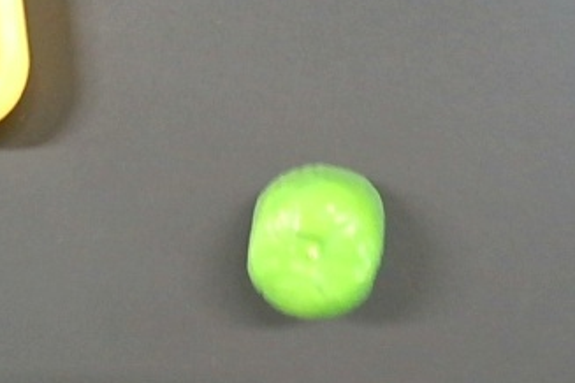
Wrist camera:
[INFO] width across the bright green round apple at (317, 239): 2.4 inches
